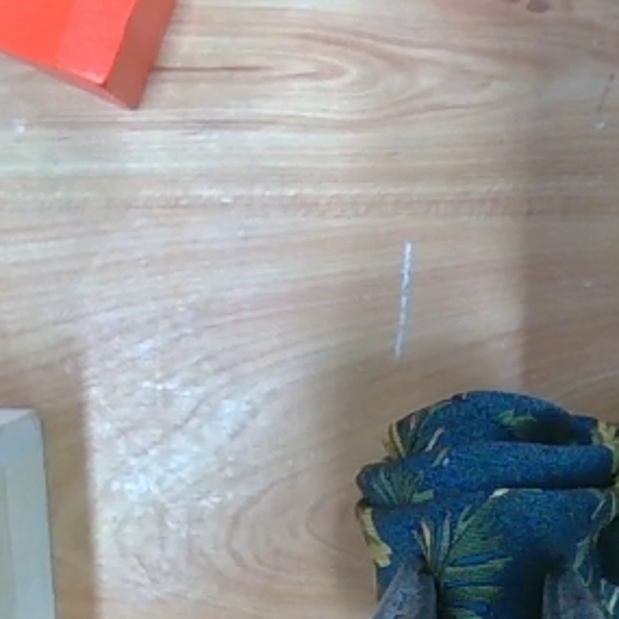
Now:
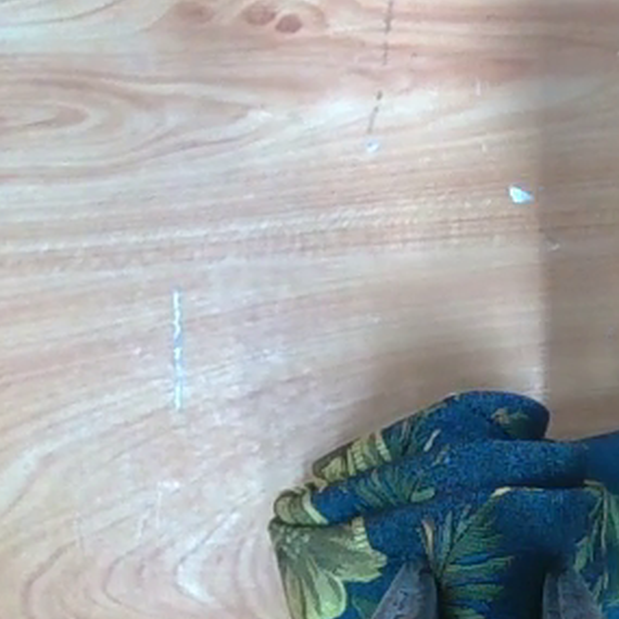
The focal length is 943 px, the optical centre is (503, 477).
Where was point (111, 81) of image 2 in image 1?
[372, 42]
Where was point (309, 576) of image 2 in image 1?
hidden
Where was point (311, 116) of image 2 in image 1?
[549, 90]
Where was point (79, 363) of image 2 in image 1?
[310, 305]
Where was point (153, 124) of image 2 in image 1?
[405, 86]
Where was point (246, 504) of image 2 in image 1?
hidden
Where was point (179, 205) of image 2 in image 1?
[421, 162]
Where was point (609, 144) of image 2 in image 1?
out of view
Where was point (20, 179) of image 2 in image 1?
[276, 126]
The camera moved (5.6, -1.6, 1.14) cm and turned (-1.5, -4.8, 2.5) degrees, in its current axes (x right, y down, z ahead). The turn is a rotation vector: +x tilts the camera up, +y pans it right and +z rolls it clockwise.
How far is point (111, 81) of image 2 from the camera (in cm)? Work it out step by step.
In image 1: (372, 42)
Lens distortion: small
With the camera's turn undone = (372, 42) rotated by (1.5, 4.8, -2.5) degrees = (431, 20)
Disparity in x = 431 - 111 = 320 px
Pixels from centre = 431 - 503 = -72 px
Depth = (focal length * move right - pixels from centre * move ahead) / disparity = (943 * 5.6 - (-72) * 1.14) / 320 = (5280.8 - (-82.08)) / 320 = 5362.88 / 320 = 16.8 cm
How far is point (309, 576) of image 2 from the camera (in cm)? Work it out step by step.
In image 1: hidden, so can't triangulate
Estimated depth ≈ 15.5 cm
